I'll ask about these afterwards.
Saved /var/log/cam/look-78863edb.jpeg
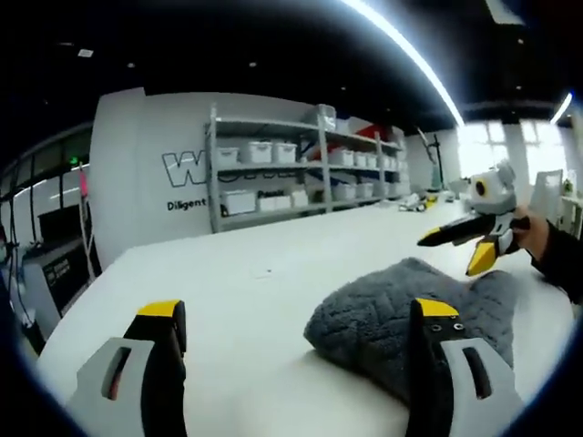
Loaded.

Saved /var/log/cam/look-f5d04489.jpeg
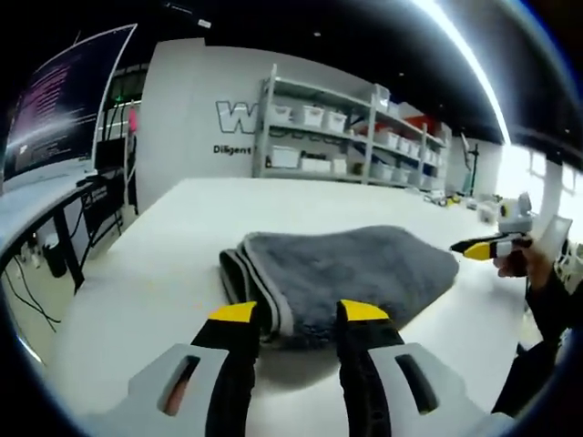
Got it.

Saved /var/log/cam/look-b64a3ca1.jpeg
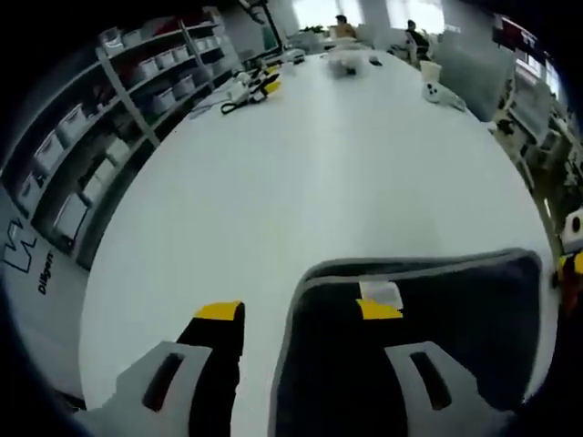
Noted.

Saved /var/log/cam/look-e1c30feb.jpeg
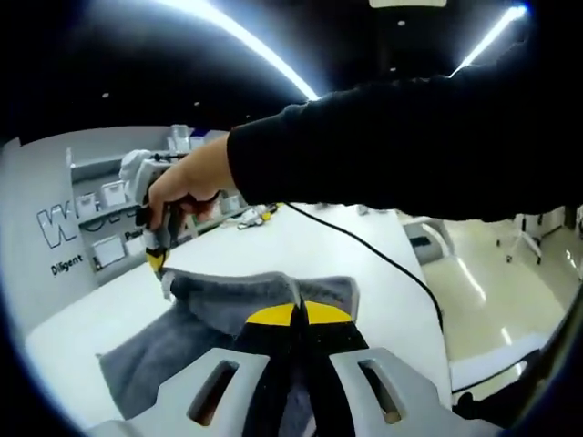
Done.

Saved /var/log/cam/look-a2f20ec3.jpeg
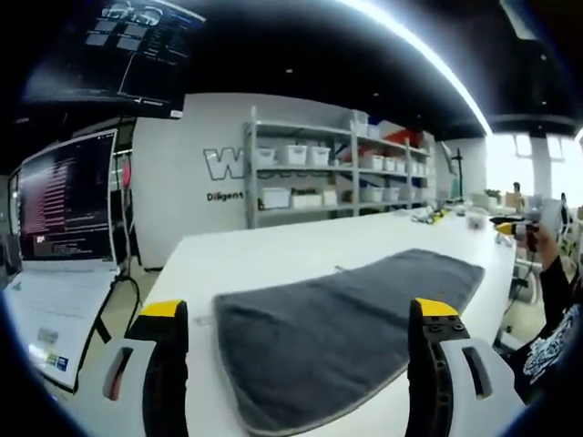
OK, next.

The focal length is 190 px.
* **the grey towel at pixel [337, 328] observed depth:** 292 mm
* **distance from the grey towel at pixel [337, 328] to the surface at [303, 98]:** 3562 mm
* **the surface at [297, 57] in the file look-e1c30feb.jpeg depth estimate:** 2335 mm
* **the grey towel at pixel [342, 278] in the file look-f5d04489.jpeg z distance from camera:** 190 mm
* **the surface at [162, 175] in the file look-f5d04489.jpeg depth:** 2090 mm
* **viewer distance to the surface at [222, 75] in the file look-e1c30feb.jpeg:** 2206 mm
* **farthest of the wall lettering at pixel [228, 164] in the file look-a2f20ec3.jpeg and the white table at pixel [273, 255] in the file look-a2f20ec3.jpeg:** the wall lettering
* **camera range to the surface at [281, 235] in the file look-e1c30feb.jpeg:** 704 mm
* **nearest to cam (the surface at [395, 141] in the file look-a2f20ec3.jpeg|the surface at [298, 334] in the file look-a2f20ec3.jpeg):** the surface at [298, 334] in the file look-a2f20ec3.jpeg
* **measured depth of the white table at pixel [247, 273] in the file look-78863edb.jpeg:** 391 mm
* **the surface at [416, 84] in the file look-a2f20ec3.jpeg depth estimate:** 2256 mm
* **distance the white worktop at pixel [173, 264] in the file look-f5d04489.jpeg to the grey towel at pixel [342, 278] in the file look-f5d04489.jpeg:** 220 mm
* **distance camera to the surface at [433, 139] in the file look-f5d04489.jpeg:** 3102 mm
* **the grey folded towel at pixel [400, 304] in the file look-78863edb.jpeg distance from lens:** 126 mm
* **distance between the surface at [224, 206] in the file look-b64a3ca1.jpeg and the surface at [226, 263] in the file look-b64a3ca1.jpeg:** 107 mm
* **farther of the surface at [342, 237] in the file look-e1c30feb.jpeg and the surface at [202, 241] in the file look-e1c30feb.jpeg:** the surface at [202, 241] in the file look-e1c30feb.jpeg
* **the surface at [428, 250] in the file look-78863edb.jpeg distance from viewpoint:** 387 mm
